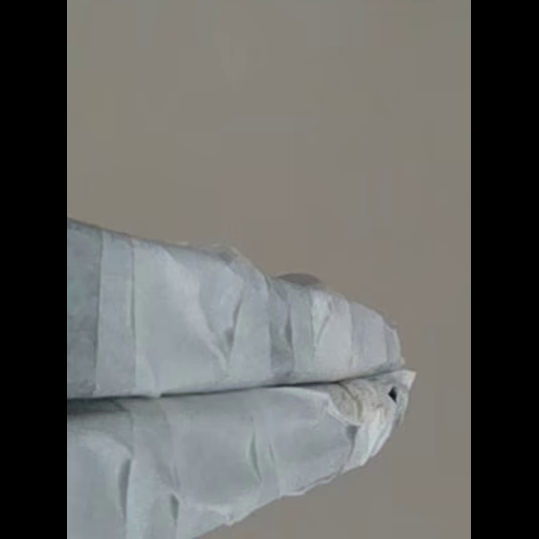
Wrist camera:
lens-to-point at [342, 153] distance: 291 mm
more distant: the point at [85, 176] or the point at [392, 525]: the point at [392, 525]
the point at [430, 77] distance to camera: 311 mm
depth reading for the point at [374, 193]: 299 mm
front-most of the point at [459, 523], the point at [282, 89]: the point at [282, 89]
